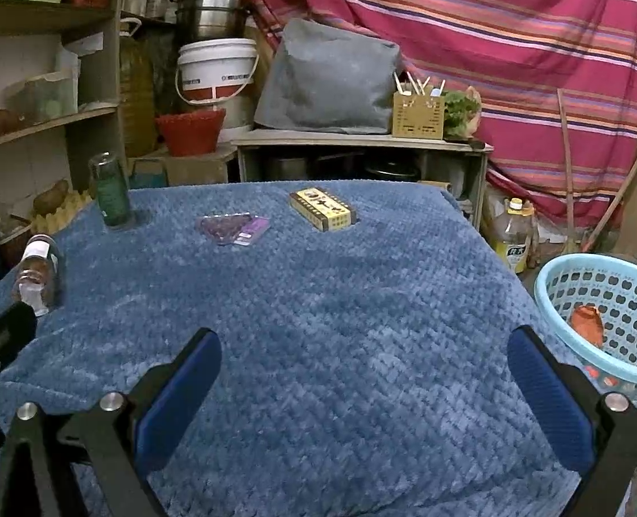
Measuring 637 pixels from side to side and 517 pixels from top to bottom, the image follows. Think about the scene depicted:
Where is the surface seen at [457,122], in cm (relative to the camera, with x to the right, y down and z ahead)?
(44.7, -44.1, 101.2)

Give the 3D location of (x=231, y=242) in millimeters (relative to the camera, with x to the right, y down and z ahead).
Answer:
(-120, -20, 472)

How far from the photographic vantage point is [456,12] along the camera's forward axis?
39.50 inches

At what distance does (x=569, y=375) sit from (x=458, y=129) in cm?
111.0

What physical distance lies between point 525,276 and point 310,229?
3.685 ft

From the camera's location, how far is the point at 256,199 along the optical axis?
0.601 metres

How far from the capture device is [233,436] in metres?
0.206

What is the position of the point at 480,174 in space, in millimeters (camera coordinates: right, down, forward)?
(467, -242, 919)

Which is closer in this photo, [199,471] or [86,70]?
[199,471]

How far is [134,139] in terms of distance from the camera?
0.991 meters

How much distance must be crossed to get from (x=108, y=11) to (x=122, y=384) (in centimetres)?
99.9

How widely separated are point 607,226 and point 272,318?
5.716ft

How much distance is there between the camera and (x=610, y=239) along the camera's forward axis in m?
1.313

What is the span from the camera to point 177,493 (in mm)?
165

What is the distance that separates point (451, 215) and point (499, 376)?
0.330 m

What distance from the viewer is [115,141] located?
86.9 cm

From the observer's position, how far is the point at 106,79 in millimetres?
792

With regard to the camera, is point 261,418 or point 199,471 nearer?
point 199,471

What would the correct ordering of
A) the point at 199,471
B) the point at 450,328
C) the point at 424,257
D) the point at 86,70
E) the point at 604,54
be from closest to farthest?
the point at 199,471 < the point at 450,328 < the point at 424,257 < the point at 86,70 < the point at 604,54

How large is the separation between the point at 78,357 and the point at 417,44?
1.348 meters

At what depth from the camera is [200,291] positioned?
37.0 cm

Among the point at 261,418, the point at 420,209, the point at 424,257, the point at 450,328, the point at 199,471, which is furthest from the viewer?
the point at 420,209

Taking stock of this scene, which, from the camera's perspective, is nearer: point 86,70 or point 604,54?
point 86,70
